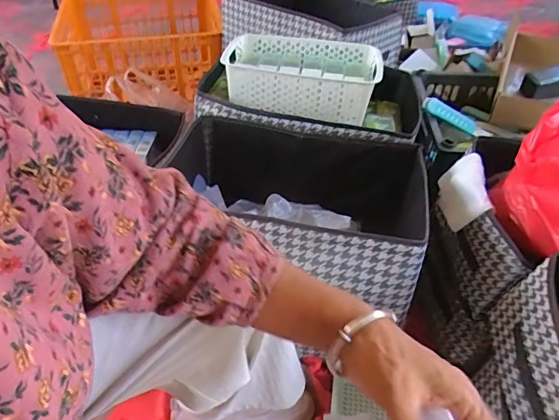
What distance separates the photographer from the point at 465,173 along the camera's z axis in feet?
2.49

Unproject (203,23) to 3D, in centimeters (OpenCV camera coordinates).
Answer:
(-24.1, -59.4, 144.1)

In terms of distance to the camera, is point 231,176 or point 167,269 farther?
point 231,176

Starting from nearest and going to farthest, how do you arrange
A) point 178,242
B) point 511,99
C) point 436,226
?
point 178,242 → point 436,226 → point 511,99

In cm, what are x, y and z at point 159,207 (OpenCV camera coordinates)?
(-9.2, -0.2, 34.6)

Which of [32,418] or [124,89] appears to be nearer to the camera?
[32,418]

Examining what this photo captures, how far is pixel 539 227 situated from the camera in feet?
2.29

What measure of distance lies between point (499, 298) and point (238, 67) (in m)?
0.58

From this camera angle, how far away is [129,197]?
32.2cm

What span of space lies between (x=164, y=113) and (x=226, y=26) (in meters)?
0.29

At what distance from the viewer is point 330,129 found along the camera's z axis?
82.3cm

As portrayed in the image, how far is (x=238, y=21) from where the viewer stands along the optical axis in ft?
3.83

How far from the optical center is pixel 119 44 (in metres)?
1.23

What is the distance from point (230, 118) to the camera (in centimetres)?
84.8

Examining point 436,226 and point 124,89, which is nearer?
point 436,226

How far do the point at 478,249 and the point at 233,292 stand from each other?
52.9 centimetres

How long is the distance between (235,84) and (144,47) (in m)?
0.53

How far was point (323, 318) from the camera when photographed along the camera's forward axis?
34.0 cm

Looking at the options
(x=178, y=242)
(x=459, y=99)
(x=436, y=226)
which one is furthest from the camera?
(x=459, y=99)

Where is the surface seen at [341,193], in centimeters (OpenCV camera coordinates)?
(12.2, -3.1, 89.5)

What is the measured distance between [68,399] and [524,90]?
1.21 meters

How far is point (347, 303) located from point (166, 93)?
43.01 inches

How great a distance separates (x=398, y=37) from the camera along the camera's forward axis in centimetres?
123.6
